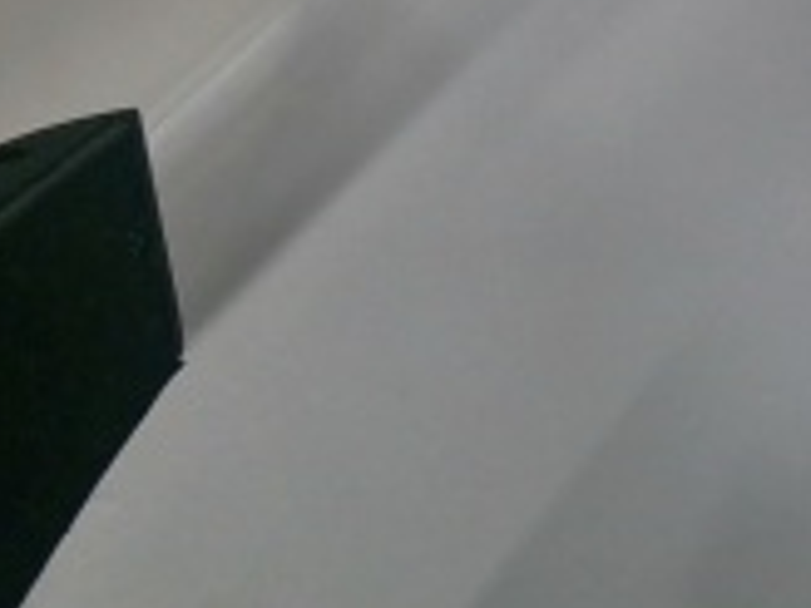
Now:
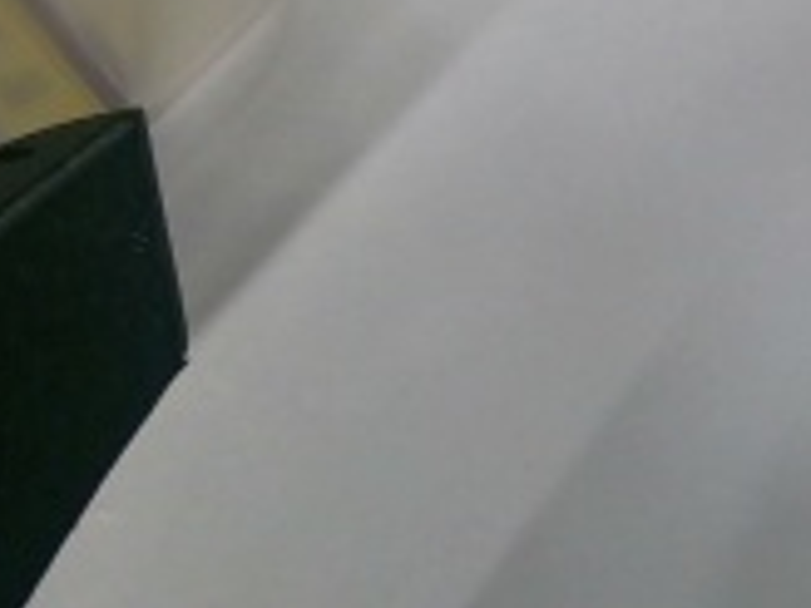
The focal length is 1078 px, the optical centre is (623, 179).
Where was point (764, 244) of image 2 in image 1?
[761, 261]
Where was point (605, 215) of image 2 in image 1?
[607, 227]
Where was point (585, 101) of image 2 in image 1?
[590, 116]
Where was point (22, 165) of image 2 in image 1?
on the gripper
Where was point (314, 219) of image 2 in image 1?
[318, 222]
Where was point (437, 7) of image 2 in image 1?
[446, 19]
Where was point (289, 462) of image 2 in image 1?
[287, 458]
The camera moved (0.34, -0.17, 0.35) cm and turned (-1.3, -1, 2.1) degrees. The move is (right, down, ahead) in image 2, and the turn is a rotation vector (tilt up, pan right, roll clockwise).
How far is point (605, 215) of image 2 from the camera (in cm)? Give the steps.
In image 1: (607, 227)
Lens distortion: small
With the camera's turn undone = (607, 227) rotated by (1.3, 1, -2.1) degrees = (627, 203)
Shift in x = 627 - 605 = 22 px
Pixels from centre = 627 - 623 = 4 px
Depth = (focal length * move right - pixels from centre * move ahead) / shift = (1078 * 0.34 - 4 * 0.35) / 22 = (366.52 - 1.4) / 22 = 365.12 / 22 = 16.6 cm
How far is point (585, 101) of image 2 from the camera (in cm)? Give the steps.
In image 1: (590, 116)
Lens distortion: small
With the camera's turn undone = (590, 116) rotated by (1.3, 1, -2.1) degrees = (606, 92)
Shift in x = 606 - 585 = 21 px
Pixels from centre = 606 - 623 = -17 px
Depth = (focal length * move right - pixels from centre * move ahead) / shift = (1078 * 0.34 - (-17) * 0.35) / 21 = (366.52 - (-5.95)) / 21 = 372.47 / 21 = 17.7 cm
